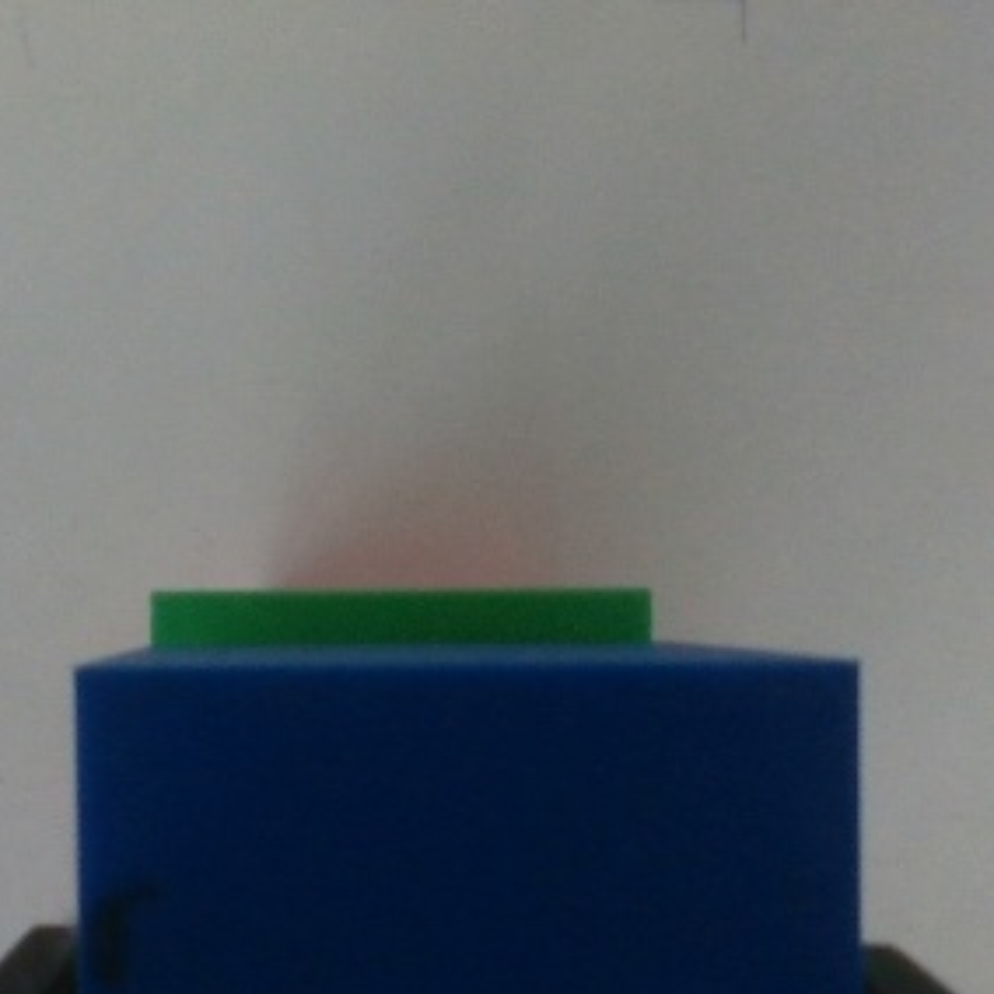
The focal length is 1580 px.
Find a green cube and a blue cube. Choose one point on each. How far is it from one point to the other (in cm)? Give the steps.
Green cube: pixel (397, 617), depth ≈ 25.1 cm
Blue cube: pixel (467, 946), depth ≈ 10.3 cm
Offset across the image ≈ 2.3 cm
Depth offset = 25.1 - 10.3 = 14.8 cm
Straight-line distance = √(offset across the image² + depth offset²) = √(2.3² + 14.8²) = 15.0 cm
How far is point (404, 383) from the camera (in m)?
0.255
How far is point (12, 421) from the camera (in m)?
0.253
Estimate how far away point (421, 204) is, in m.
0.256
